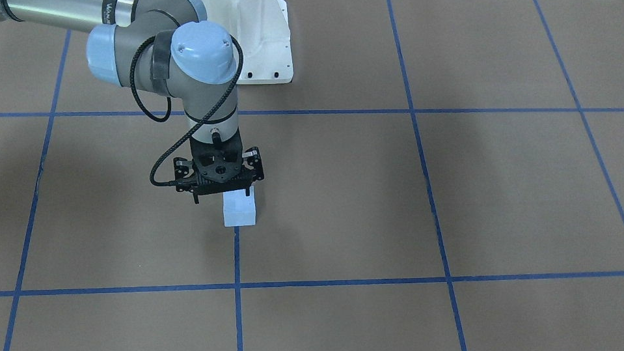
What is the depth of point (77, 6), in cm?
67.6
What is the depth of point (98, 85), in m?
1.010
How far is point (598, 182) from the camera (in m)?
0.964
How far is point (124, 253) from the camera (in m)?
0.850
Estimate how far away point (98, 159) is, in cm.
92.8
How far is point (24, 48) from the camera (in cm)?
104.2
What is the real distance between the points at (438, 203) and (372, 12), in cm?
55.0
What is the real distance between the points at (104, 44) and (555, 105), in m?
1.013
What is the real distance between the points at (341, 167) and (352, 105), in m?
0.161
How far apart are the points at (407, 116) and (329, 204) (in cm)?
29.4
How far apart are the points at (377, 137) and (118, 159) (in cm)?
55.6
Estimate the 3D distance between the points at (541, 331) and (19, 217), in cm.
100.7
